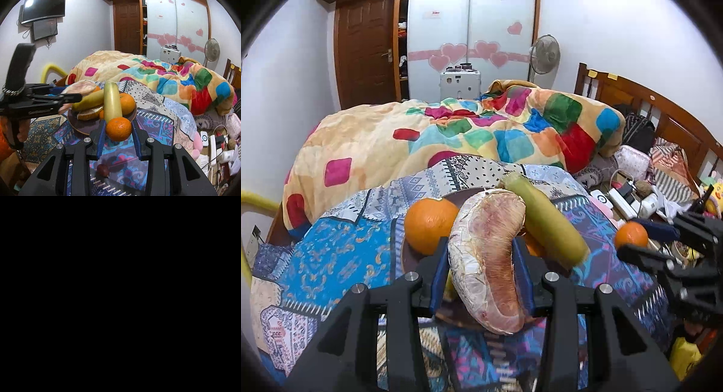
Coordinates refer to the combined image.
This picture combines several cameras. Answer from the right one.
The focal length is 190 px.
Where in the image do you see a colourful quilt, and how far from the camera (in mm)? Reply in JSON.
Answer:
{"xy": [452, 132], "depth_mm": 564}

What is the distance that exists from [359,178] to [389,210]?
0.131 meters

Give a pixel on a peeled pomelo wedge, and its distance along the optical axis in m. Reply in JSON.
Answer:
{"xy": [488, 259], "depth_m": 0.106}

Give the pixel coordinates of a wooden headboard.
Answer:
(663, 115)

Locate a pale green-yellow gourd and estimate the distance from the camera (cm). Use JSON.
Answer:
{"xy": [545, 221], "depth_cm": 16.0}

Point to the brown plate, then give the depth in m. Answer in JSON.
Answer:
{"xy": [405, 256], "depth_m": 0.184}

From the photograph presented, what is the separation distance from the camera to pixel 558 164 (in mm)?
518

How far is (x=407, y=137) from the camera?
0.500 meters

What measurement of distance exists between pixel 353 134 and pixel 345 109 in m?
2.183

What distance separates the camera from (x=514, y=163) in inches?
19.53

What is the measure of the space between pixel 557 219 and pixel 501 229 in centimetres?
7.0

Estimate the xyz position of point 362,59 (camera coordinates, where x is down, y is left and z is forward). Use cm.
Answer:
(-170.3, 152.2, 149.3)

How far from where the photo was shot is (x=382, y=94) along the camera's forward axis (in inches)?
75.01

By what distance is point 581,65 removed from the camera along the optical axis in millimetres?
1145

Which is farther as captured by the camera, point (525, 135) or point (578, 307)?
point (525, 135)

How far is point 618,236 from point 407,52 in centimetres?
206.8

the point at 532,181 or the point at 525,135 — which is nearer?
the point at 532,181

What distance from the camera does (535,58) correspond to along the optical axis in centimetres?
126.8

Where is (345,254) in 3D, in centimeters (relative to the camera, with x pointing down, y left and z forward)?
(8.0, 18.3, 18.8)

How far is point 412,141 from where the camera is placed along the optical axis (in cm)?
49.8

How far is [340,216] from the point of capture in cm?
29.0

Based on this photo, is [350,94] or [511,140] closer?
[511,140]
